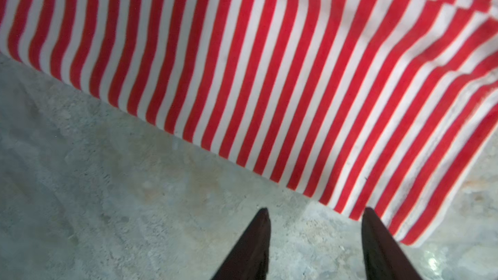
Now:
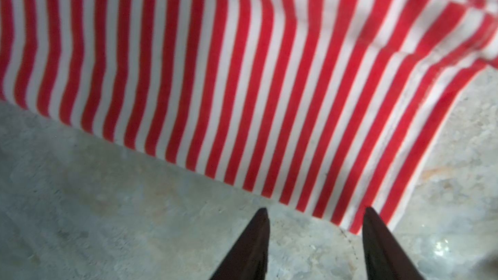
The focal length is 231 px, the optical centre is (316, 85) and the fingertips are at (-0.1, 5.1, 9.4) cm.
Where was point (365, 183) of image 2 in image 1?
[405, 190]
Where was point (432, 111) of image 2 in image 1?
[477, 127]
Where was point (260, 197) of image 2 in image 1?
[298, 195]
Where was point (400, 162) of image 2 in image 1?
[441, 173]
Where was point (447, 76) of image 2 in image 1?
[496, 96]
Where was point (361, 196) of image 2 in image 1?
[400, 202]
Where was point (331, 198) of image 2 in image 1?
[369, 202]
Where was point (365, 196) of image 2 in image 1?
[404, 202]
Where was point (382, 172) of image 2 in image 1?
[423, 181]
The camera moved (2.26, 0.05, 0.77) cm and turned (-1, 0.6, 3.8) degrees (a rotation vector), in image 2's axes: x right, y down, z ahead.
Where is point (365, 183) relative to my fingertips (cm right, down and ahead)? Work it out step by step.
Same point in image 1: (405, 190)
Lens distortion: small
Corrected for the turn = (405, 190) rotated by (1, -0.6, -3.8) degrees = (408, 179)
Disparity in x = 408 − 365 = 43 px
Pixels from centre = 408 − 316 = 92 px
Depth = (focal length × move right − pixels from centre × move ahead) / disparity = (231 × 2.26 − 92 × 0.77) / 43 = (522.06 − 70.84) / 43 = 451.22 / 43 = 10.5 cm
Right of the camera ≈ 2.2 cm
Down from the camera ≈ 4.2 cm
From the fingertips = (right, down, depth) − fingertips = (2.2, 4.2, 10.5) − (-0.1, 5.1, 9.4) = (2.3, -0.9, 1.1) cm
Would closing now pinch that exact spot? maybe
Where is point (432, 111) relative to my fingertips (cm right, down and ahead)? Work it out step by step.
Same point in image 1: (477, 127)
Lens distortion: small
Corrected for the turn = (477, 127) rotated by (1, -0.6, -3.8) degrees = (475, 112)
Disparity in x = 475 − 432 = 43 px
Pixels from centre = 475 − 316 = 159 px
Depth = (focal length × move right − pixels from centre × move ahead) / disparity = (231 × 2.26 − 159 × 0.77) / 43 = (522.06 − 122.43) / 43 = 399.63 / 43 = 9.3 cm
Right of the camera = (x − centre x) × depth / focal length = (432 − 316) × 9.3 / 231 = 4.7 cm
Down from the camera = (y − centre y) × depth / focal length = (111 − 85) × 9.3 / 231 = 1.0 cm
From the fingertips = (right, down, depth) − fingertips = (4.7, 1.0, 9.3) − (-0.1, 5.1, 9.4) = (4.8, -4.1, -0.1) cm
Would closing now pinch that exact spot? no
